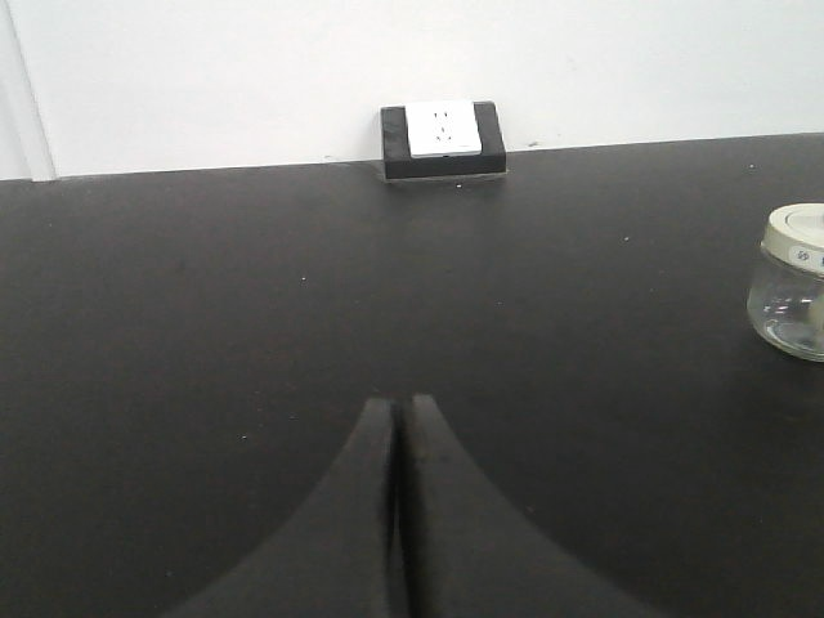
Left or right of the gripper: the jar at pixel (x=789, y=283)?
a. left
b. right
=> b
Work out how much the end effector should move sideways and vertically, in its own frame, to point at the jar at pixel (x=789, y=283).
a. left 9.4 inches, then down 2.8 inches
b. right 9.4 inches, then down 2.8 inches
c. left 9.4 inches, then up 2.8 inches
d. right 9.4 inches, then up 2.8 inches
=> b
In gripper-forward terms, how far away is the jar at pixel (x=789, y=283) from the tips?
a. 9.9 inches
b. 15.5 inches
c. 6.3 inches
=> a
